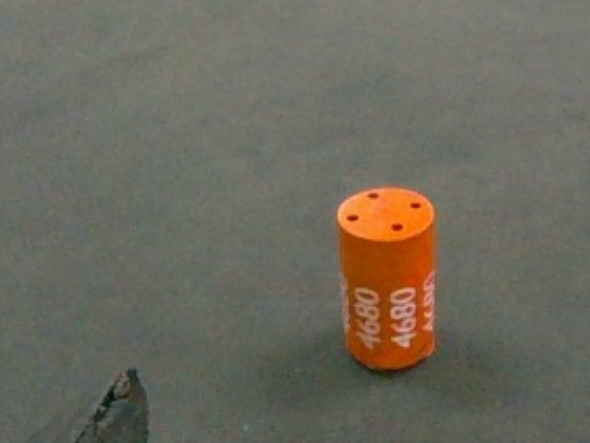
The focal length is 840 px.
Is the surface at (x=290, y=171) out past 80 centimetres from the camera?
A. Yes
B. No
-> B
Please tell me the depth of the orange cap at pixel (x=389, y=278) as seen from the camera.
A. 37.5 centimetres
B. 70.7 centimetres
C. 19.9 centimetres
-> A
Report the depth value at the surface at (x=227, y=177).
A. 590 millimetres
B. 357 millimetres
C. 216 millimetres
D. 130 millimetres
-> A
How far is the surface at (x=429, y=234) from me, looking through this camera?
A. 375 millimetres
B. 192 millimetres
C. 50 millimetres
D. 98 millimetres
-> A
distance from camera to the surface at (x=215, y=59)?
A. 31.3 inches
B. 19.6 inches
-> A
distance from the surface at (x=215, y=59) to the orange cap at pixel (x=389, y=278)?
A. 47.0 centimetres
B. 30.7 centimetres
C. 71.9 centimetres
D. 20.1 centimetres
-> A
